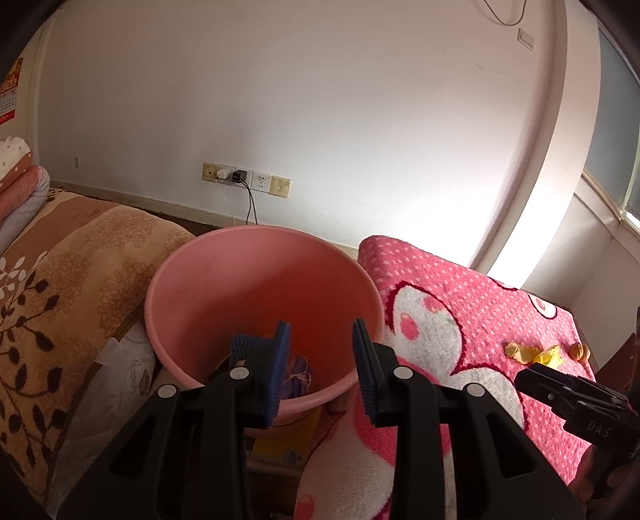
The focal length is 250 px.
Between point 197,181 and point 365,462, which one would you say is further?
point 197,181

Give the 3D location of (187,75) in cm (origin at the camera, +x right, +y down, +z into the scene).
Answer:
(-59.1, -83.2, 73.1)

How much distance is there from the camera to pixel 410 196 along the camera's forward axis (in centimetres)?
95.4

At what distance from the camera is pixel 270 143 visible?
908mm

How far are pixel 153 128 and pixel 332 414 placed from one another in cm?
137.2

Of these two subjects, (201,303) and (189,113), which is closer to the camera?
(201,303)

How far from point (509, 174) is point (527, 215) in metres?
0.193

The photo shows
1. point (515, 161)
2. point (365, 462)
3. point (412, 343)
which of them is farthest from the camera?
point (515, 161)

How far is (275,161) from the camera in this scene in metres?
0.950

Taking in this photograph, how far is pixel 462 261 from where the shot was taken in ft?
3.554

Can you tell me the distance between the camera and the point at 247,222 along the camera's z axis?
1.138 meters

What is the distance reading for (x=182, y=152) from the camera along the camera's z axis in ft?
3.158

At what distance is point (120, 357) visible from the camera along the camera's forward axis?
0.201 meters

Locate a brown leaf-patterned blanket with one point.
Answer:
(60, 288)

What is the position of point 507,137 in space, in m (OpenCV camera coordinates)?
(0.769, -0.523, 0.700)

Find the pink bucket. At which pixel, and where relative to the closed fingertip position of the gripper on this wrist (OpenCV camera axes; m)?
(208, 288), offset (-0.139, -0.004, 0.150)

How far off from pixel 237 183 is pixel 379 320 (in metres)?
1.013

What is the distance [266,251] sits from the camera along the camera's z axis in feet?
1.003

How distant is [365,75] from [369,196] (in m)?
0.503
